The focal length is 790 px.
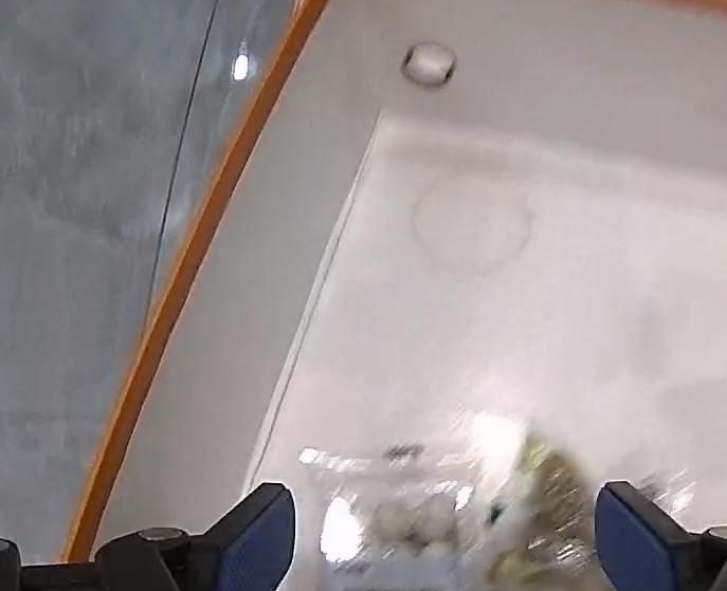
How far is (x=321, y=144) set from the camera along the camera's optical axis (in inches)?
12.94

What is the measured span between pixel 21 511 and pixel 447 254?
0.641 metres

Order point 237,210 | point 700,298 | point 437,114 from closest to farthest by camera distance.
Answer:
point 237,210, point 700,298, point 437,114

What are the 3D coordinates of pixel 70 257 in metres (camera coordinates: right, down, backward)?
(-0.357, -0.047, -0.915)

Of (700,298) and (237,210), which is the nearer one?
(237,210)

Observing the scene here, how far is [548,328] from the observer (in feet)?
1.105

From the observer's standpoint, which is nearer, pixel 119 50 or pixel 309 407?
pixel 309 407

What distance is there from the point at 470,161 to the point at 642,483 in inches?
6.83

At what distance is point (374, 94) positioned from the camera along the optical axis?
37.6 centimetres

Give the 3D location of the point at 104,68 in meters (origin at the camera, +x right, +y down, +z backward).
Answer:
(-0.374, -0.322, -1.055)

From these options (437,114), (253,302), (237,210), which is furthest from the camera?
(437,114)

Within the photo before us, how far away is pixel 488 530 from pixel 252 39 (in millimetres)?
881

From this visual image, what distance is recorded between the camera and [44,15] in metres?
1.147

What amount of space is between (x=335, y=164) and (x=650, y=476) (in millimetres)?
192

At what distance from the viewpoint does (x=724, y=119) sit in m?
0.314

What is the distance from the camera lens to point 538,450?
0.919ft

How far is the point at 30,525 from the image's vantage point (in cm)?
77.3

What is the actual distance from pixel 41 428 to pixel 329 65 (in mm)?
656

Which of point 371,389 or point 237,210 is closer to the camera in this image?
point 237,210

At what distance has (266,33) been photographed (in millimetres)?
1027

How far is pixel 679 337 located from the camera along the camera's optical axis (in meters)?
0.325

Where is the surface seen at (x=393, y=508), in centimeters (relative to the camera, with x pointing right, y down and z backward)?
(1.1, 8.4, -30.6)

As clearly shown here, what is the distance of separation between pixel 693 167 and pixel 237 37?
0.812 m
